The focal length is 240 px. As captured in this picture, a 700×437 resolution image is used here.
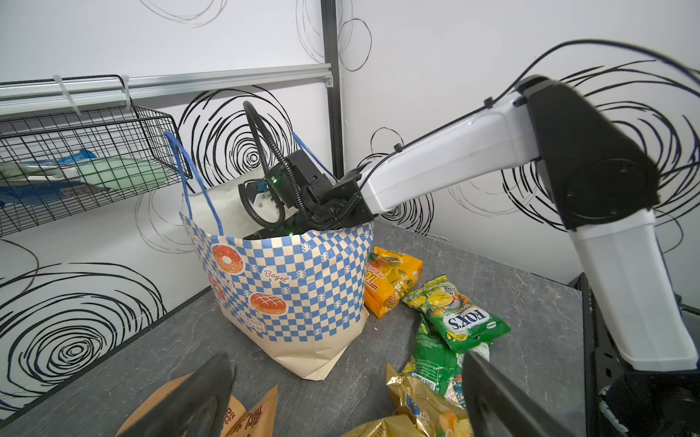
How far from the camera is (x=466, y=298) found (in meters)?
0.498

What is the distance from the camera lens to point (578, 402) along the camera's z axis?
367mm

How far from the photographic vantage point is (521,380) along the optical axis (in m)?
0.397

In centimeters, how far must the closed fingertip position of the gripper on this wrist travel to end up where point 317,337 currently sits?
28.5

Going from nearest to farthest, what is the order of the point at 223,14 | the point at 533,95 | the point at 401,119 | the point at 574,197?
1. the point at 533,95
2. the point at 574,197
3. the point at 223,14
4. the point at 401,119

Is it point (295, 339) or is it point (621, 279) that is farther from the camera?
point (295, 339)

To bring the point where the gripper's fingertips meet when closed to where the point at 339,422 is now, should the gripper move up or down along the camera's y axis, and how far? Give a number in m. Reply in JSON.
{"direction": "down", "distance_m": 0.228}

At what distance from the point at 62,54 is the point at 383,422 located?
650 mm

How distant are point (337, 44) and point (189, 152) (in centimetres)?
50.7

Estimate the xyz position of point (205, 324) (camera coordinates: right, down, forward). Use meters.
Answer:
(-0.300, 0.201, 0.513)

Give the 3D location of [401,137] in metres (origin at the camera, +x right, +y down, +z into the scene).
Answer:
(0.156, -0.231, 0.714)

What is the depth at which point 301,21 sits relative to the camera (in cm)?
64.2

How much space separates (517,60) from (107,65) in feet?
2.435

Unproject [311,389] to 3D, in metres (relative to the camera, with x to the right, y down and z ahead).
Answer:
(-0.060, 0.257, 0.400)

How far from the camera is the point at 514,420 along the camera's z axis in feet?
0.209

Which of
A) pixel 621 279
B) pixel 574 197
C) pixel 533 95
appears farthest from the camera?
pixel 621 279

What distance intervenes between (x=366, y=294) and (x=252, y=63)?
0.559 metres

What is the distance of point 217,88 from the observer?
50.3 centimetres

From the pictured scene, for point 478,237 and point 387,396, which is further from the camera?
point 478,237

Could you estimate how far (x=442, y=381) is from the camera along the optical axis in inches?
14.33

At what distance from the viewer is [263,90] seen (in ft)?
2.016

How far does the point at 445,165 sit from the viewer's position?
10.38 inches

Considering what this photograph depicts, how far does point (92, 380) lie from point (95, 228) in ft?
0.828

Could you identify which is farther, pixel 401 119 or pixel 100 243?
pixel 401 119

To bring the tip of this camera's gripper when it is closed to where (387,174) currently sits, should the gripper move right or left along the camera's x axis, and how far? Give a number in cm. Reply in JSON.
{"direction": "right", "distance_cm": 4.7}

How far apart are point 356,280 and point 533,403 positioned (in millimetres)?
291

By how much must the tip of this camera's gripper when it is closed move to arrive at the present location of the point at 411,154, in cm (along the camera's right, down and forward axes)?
(7.2, -12.3, 18.1)
